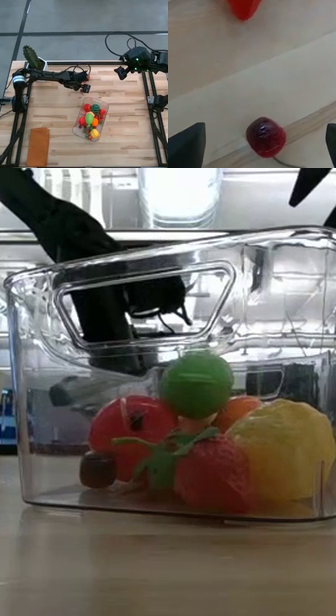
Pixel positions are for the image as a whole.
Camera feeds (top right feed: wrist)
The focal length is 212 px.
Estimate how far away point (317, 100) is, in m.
0.143
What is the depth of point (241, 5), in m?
0.114
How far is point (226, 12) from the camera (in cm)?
12.6
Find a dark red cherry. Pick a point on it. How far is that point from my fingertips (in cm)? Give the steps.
Where the fingertips would meet: at (267, 132), depth ~ 11.0 cm
Dark red cherry: at (265, 137), depth ~ 11.7 cm
Ahead = object depth - fingertip depth = 11.7 - 11.0 = 0.7 cm
Right of the fingertips ~ 0.0 cm
Down from the fingertips ~ 0.4 cm
Straight-line distance = sqrt(ahead**2 + right**2 + down**2) = sqrt(0.7**2 + 0.0**2 + 0.4**2) = 0.8 cm
